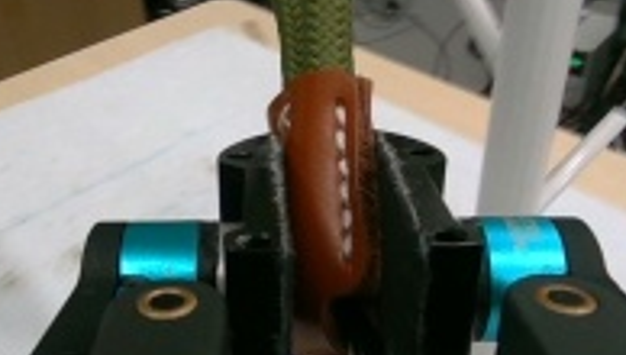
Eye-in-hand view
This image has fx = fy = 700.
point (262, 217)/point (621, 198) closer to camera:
point (262, 217)
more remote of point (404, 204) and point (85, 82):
point (85, 82)
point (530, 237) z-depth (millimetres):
92
